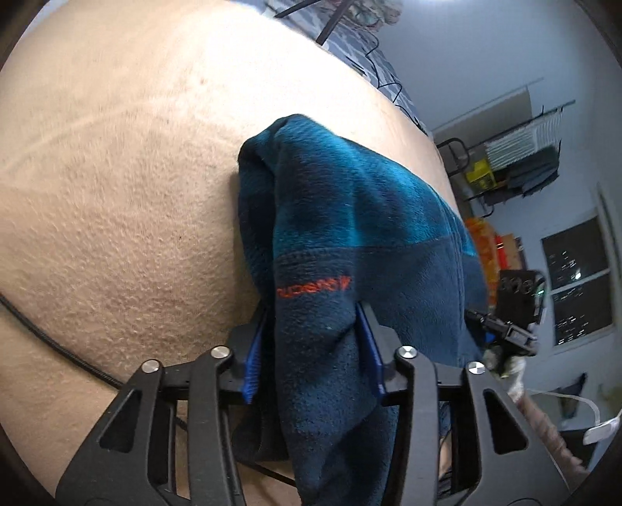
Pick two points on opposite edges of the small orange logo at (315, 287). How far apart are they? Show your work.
Real span ~ 3.1 cm
Edges: (277, 294), (349, 282)
Apparent span = sqrt((349 - 277)**2 + (294 - 282)**2) = 73 px
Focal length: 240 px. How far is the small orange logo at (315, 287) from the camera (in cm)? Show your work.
Depth = focal length * real span / apparent span = 240 * 3.1 / 73 = 10.2 cm
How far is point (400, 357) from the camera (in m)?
0.073
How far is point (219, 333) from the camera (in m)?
0.117
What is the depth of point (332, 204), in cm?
10.6
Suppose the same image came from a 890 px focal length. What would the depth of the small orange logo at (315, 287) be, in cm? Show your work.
Depth = focal length * real span / apparent span = 890 * 3.1 / 73 = 37.8 cm
